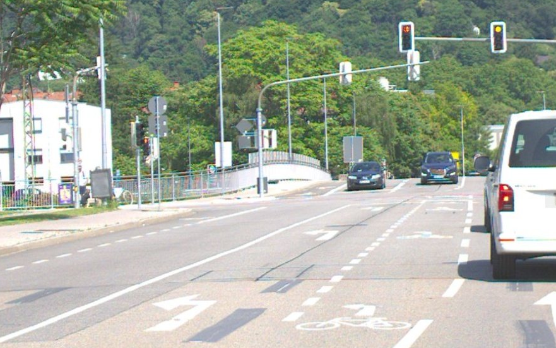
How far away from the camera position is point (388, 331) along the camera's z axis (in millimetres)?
17633

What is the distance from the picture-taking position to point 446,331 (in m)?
17.6

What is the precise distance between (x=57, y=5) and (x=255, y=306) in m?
33.9

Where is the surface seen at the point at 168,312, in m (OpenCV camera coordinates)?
(-1.01, 1.27, 19.94)

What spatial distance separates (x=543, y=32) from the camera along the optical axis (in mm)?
73939

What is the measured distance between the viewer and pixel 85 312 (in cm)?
2050

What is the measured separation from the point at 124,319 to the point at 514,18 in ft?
183

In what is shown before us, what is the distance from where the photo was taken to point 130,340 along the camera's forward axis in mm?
17106

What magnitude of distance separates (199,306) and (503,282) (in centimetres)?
430

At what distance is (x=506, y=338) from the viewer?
16.9m

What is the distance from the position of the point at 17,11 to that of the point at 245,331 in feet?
119

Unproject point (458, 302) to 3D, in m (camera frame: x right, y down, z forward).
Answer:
(1.73, 1.22, 20.75)

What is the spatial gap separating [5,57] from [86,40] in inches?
105

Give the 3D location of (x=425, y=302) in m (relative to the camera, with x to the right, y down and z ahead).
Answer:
(1.41, 1.21, 20.63)

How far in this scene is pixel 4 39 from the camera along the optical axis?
54.9 meters

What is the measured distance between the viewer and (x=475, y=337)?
17.0 meters

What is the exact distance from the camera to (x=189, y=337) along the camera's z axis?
56.5 ft
